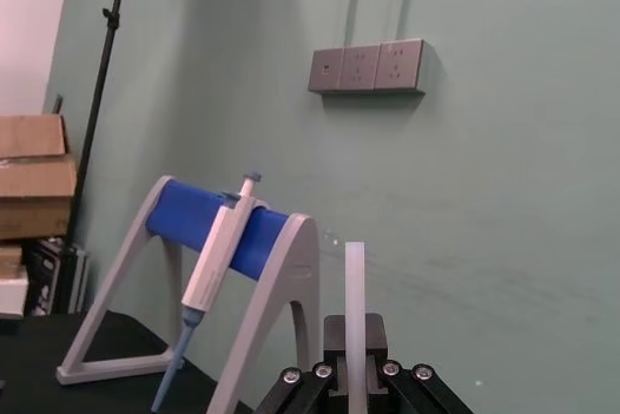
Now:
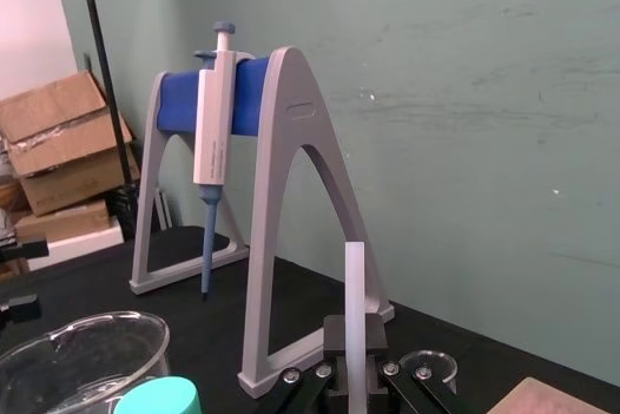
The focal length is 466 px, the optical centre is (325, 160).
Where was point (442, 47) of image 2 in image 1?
[409, 223]
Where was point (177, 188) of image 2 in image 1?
[102, 256]
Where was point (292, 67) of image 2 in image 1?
[306, 234]
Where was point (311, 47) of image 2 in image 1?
[292, 178]
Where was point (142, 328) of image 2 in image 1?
out of view
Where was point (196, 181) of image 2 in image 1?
[185, 301]
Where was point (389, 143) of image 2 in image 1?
[339, 288]
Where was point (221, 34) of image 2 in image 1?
[248, 180]
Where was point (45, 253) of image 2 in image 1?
[15, 331]
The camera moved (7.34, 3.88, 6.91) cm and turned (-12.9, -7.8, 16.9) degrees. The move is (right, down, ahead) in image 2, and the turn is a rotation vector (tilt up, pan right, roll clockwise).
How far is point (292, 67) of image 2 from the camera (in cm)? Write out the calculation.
Same point in image 1: (306, 234)
Lens distortion: small
Without the rotation = (306, 234) rotated by (12.9, 7.8, -16.9) degrees = (376, 123)
Parallax in x = 376 - 292 = 84 px
Pixels from centre = 376 - 325 = 51 px
Depth = (focal length × move right - pixels from centre × move ahead) / parallax = (466 × 7.34 - 51 × 6.91) / 84 = (3420.44 - 352.41) / 84 = 3068.03 / 84 = 36.5 cm
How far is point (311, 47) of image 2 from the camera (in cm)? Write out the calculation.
Same point in image 1: (292, 178)
Lens distortion: small
Without the rotation = (292, 178) rotated by (12.9, 7.8, -16.9) degrees = (346, 73)
Parallax in x = 346 - 311 = 35 px
Pixels from centre = 346 - 325 = 21 px
Depth = (focal length × move right - pixels from centre × move ahead) / parallax = (466 × 7.34 - 21 × 6.91) / 35 = (3420.44 - 145.11) / 35 = 3275.33 / 35 = 93.6 cm
